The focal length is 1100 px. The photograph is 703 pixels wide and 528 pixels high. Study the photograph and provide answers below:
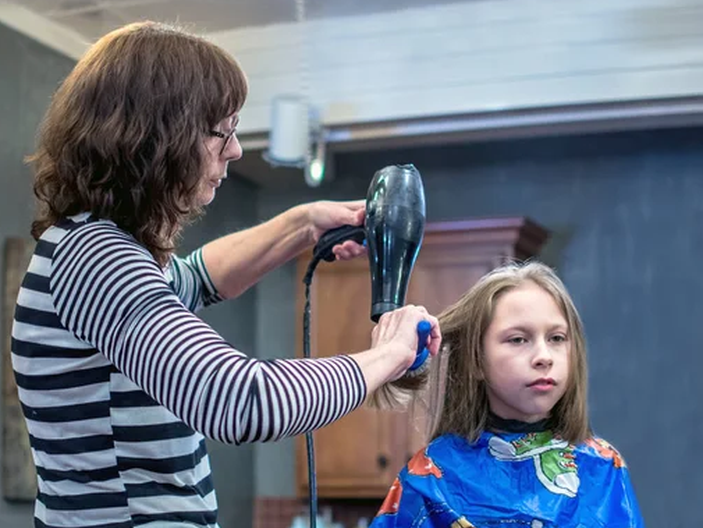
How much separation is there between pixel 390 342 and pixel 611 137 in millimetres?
4089

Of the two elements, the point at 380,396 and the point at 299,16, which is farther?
the point at 299,16

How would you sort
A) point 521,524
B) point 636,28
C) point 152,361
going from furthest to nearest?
point 636,28
point 521,524
point 152,361

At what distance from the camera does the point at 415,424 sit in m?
2.03

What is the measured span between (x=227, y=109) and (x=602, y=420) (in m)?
4.15

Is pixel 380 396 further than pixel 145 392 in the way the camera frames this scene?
Yes

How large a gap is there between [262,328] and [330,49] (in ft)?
5.60

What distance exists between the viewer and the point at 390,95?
14.7 ft

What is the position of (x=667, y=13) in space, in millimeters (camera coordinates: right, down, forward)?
(1193, -946, 4174)

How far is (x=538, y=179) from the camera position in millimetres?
5283

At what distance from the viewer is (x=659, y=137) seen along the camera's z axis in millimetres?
5044

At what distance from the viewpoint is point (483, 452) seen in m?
1.85

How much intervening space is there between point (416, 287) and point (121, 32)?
3585 millimetres

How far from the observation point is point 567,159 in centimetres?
523

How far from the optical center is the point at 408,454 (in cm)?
477

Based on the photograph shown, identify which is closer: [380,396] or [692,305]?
[380,396]

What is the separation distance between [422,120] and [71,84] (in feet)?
10.9

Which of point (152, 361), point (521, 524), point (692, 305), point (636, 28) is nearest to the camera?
point (152, 361)

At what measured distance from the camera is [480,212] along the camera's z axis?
5.33 metres

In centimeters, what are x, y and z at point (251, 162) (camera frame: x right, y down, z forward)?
(-47, -47, 512)

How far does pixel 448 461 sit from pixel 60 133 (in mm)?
920

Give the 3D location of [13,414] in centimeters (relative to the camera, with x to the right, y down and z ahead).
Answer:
(-118, 52, 381)

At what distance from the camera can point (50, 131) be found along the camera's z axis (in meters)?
1.26
